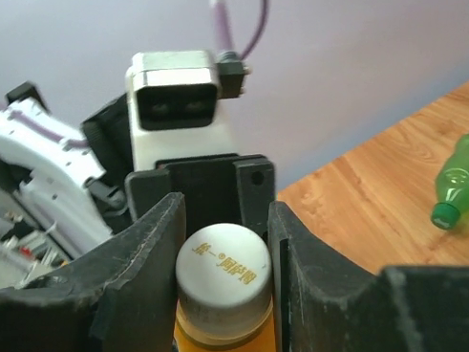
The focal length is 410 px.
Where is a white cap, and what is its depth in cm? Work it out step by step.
Position in the image: (223, 268)
Edge pixels: (223, 224), (223, 344)
Apparent span = 344 − 224 = 120 px
Real span ≈ 3.6 cm
Distance = focal length × real span / apparent span = 410 × 3.6 / 120 = 12.3 cm
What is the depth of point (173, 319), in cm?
12.4
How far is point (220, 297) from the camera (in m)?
0.116
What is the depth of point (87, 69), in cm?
72.3
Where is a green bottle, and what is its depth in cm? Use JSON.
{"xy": [465, 176], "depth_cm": 51.1}
